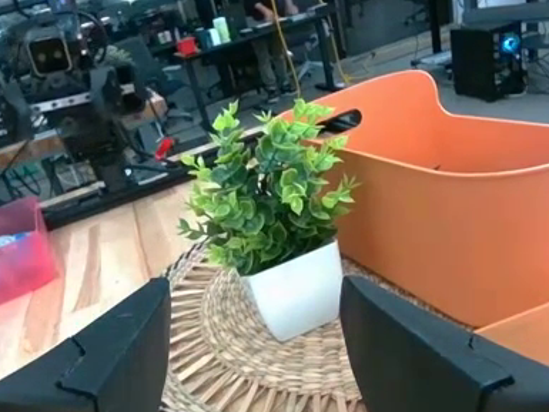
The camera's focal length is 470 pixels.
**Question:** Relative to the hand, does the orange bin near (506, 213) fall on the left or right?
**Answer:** Right.

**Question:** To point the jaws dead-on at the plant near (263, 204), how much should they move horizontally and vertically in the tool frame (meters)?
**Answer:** 0.015 m right, then 0.035 m down.

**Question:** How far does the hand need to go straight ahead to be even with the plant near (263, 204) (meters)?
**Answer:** Around 0.178 m.

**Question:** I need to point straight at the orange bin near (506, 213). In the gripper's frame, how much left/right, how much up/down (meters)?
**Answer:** 0.134 m right, then 0.022 m down.

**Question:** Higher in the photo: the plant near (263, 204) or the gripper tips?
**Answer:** The plant near (263, 204).

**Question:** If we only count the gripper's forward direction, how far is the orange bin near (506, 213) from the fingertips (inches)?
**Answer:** Around 5.0 in.

